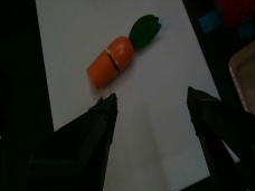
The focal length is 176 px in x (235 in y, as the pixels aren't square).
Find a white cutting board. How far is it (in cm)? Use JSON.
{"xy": [79, 36], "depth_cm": 32.4}
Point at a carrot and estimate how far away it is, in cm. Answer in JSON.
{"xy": [117, 56], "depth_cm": 26.7}
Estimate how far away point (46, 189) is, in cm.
7.1
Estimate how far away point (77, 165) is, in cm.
7.4
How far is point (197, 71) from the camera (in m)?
0.28
